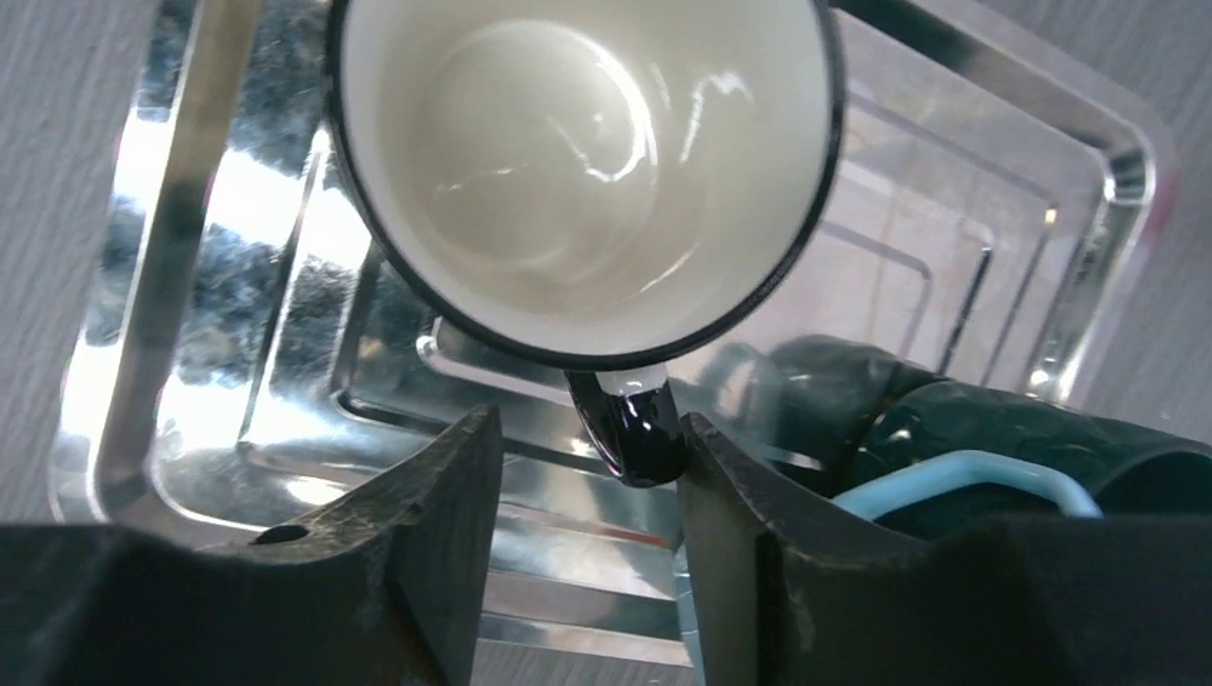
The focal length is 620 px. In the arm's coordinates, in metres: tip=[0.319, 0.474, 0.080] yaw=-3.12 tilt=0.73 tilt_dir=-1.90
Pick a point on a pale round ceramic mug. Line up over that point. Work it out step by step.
Pale round ceramic mug: at (586, 142)
Where the gripper would land: (586, 425)
Error right in the image ≈ 0.010 m
Error up in the image ≈ 0.070 m
Image right, in the arm's axes = (cos(yaw), sin(yaw)) = (cos(-3.12), sin(-3.12)) = (-1.000, -0.022)
Image up, in the arm's axes = (-sin(yaw), cos(yaw)) = (0.022, -1.000)
Move = error right · image right + error up · image up = 0.010 · (-1.000, -0.022) + 0.070 · (0.022, -1.000) = (-0.008, -0.070) m
Target = tip + move = (0.319, 0.474) + (-0.008, -0.070) = (0.311, 0.404) m
Distance to move = √((-0.008)² + (-0.070)²) = 0.070 m
Already lined up (within 0.02 m)? 0.070 ≥ 0.02, so no
